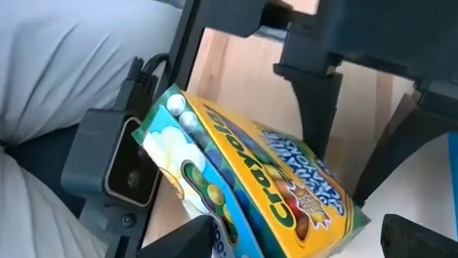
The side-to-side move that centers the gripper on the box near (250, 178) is 0.017 m to the left.
